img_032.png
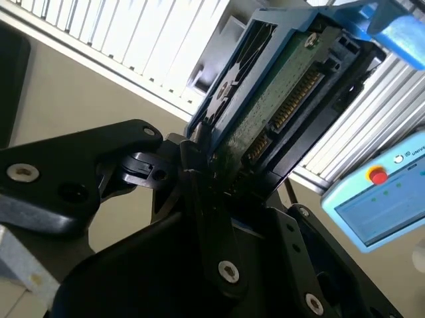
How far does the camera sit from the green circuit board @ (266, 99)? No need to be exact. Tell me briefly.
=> That's 112mm.
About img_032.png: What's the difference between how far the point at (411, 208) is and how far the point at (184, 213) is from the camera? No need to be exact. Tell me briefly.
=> I'd say 475mm.
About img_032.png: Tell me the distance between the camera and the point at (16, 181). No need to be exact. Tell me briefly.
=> It's 63mm away.
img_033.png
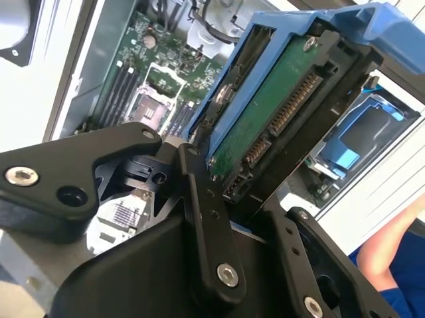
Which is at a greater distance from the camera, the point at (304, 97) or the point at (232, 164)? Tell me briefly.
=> The point at (232, 164) is further away.
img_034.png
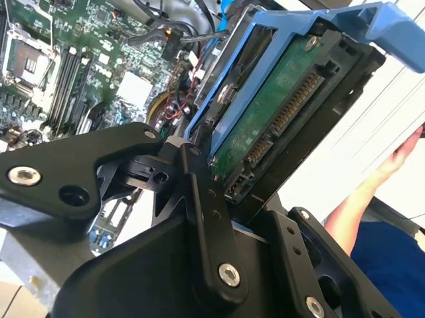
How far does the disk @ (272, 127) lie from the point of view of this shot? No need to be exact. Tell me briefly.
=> I'd estimate 99mm.
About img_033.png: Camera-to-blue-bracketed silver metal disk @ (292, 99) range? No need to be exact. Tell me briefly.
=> The depth is 95mm.
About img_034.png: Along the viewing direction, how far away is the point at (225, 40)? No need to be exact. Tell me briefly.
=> Around 290mm.
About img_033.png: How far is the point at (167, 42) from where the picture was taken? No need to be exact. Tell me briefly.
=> It's roughly 442mm from the lens.
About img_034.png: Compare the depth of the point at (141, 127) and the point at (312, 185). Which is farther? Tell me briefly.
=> the point at (312, 185)
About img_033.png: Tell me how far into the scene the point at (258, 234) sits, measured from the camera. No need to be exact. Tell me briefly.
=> Approximately 108mm.
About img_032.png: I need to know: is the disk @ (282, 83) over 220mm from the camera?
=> no
